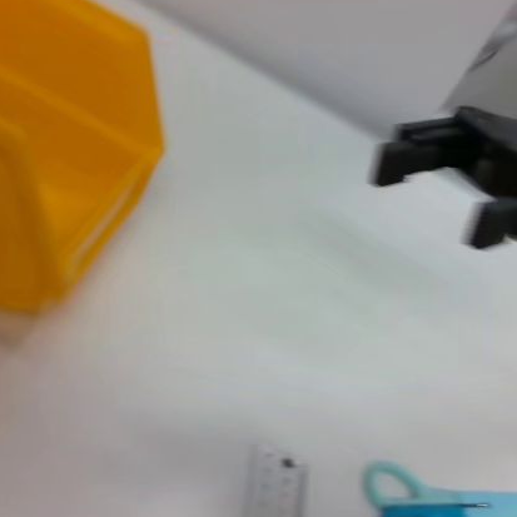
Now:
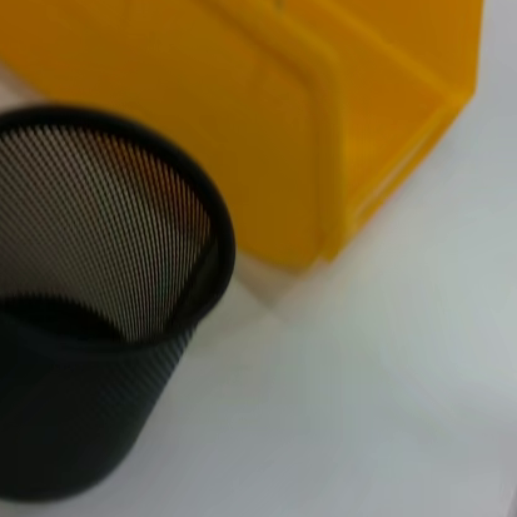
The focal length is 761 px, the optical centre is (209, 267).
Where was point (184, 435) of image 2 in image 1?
out of view
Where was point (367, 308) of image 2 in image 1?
[104, 338]
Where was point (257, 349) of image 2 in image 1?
[5, 391]
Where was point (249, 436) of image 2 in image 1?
[5, 469]
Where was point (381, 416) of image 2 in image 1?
[126, 428]
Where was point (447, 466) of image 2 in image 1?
[188, 458]
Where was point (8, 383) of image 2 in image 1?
out of view
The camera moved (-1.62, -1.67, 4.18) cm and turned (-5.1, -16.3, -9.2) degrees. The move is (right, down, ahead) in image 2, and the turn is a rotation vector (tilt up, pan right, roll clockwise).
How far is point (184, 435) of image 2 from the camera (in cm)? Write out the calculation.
Same point in image 1: out of view, so can't triangulate
Depth by eye ≈ 28.0 cm
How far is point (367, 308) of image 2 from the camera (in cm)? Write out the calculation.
Same point in image 1: (104, 338)
Lens distortion: small
With the camera's turn undone = (104, 338) rotated by (5.1, 16.3, 9.2) degrees = (317, 270)
Disparity in x = 317 − 367 = -50 px
Pixels from centre = 317 − 209 = 108 px
Depth = (focal length × move right − pixels from centre × move ahead) ÷ disparity = (761 × (-1.62) − 108 × 4.18) ÷ (-50) = (-1232.82 − 451.44) ÷ (-50) = -1684.26 ÷ (-50) = 33.7 cm
